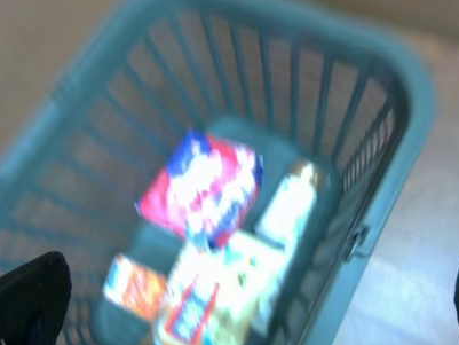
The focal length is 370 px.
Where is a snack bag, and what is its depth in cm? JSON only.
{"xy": [198, 198], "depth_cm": 46.1}
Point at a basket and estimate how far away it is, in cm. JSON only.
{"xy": [226, 60], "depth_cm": 44.0}
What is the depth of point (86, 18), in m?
0.585
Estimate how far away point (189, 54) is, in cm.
43.8
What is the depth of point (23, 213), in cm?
33.8
